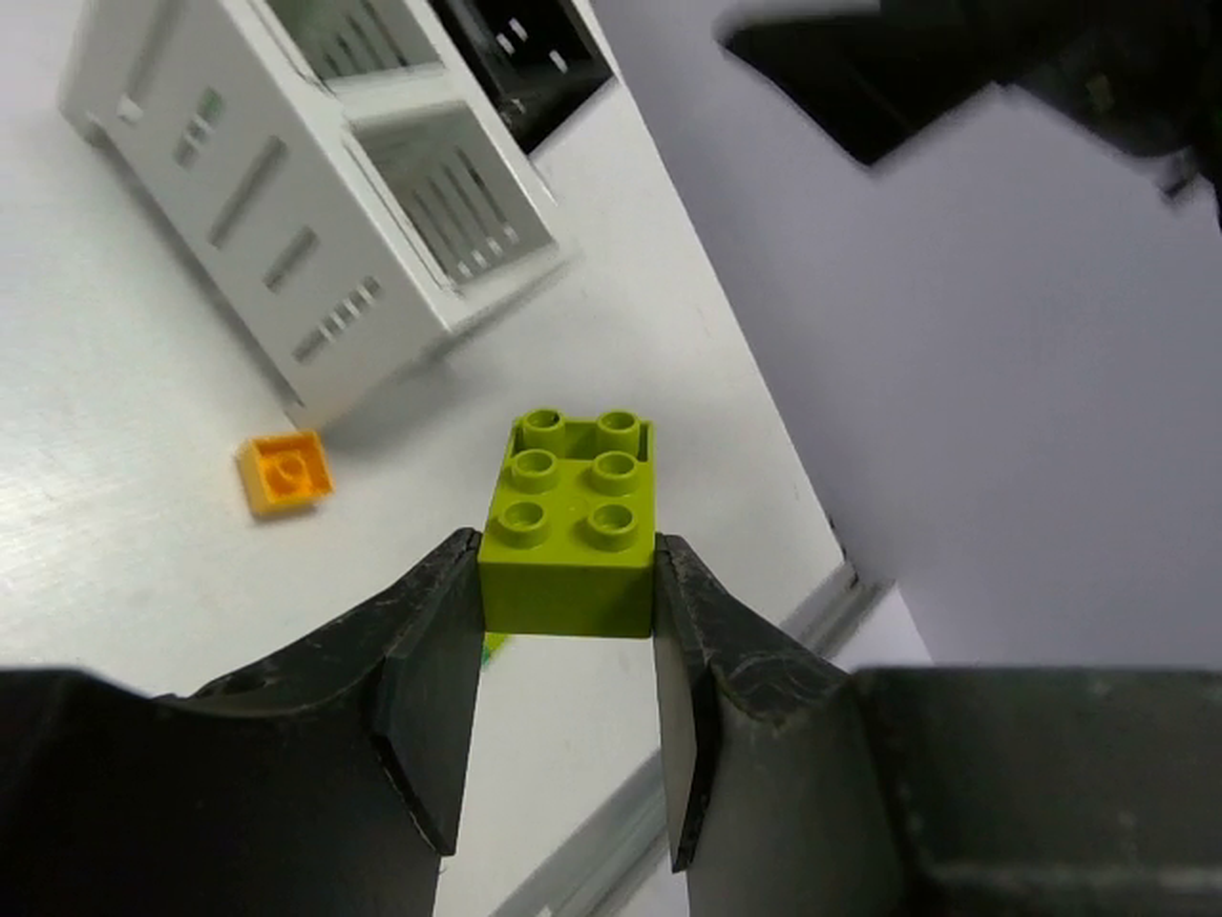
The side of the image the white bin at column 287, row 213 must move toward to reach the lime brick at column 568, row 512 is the right.
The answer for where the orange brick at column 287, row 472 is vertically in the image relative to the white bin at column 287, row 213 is down.
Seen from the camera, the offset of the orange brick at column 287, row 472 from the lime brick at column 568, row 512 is 14.0cm to the left, 0.6cm up and 21.0cm forward.
